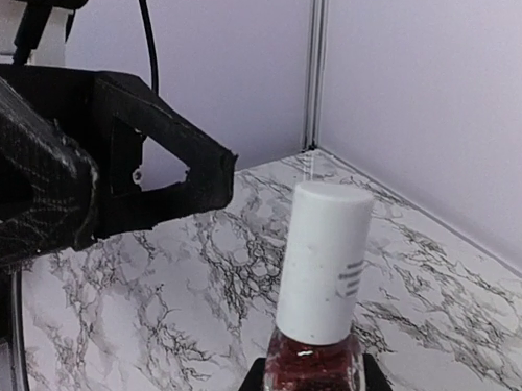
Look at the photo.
| the white cap located at column 330, row 223 tip-to-tip length | 1.3 inches |
| true distance the bottle located at column 313, row 375 to the white cap located at column 330, row 223 | 1.2 inches |
| the white cap located at column 330, row 223 physical width | 0.6 inches |
| the bottle located at column 313, row 375 distance from lens | 2.5 inches |
